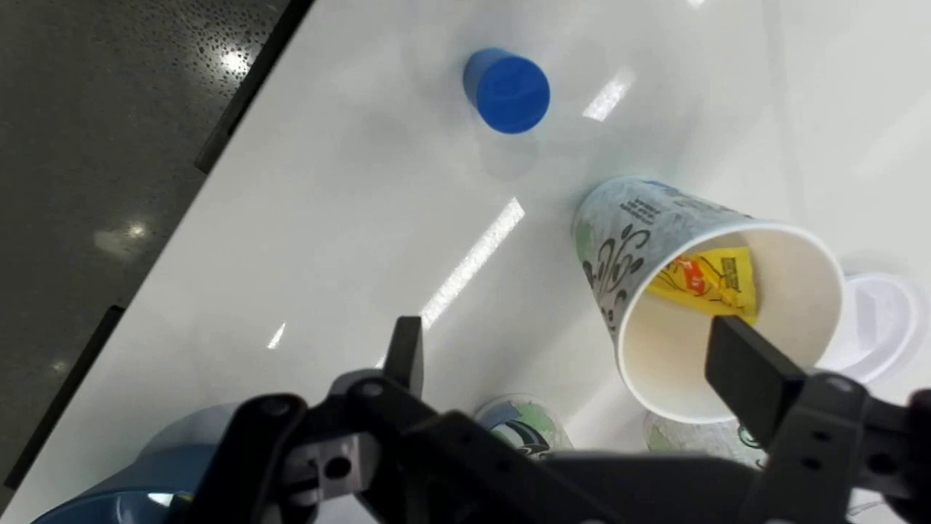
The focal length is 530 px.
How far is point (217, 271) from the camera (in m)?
0.295
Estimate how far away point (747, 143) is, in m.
0.288
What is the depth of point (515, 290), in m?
0.316
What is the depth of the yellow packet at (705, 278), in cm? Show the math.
Actual size ≈ 3.2 cm
Edge pixels: (699, 311), (712, 249)
Size in pixels = √((712 - 699)² + (311 - 249)²) = 63 px
Depth = focal length · actual size / size in pixels = 530 · 3.2 / 63 = 26.9 cm
